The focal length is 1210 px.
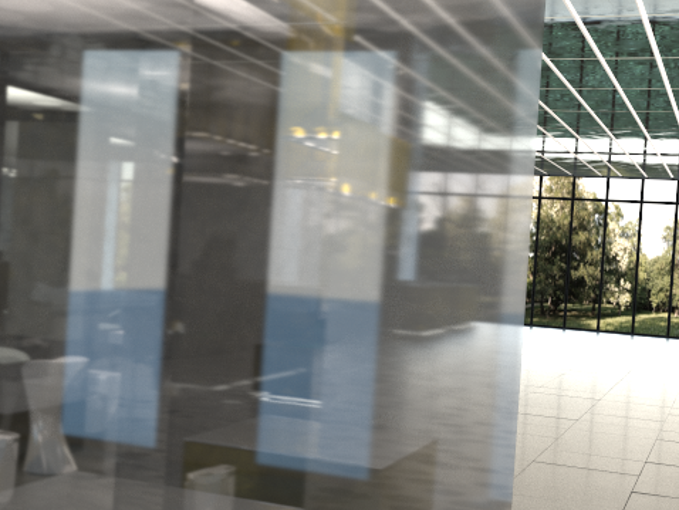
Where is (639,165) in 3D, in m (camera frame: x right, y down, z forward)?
(9.71, -2.95, 42.59)

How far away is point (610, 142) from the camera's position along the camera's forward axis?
35.4 meters

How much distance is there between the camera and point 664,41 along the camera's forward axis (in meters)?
19.6

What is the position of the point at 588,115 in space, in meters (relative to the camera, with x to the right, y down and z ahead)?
(5.60, -3.19, 29.39)

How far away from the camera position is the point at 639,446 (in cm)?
1776

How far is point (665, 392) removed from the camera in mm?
26108

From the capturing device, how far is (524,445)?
55.4 feet

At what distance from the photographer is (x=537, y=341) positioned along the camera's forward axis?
39918mm

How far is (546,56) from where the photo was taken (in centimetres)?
2127

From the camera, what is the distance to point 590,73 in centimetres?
2296

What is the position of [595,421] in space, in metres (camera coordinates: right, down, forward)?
(3.96, 2.63, 20.28)

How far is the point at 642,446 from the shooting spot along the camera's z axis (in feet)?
58.3
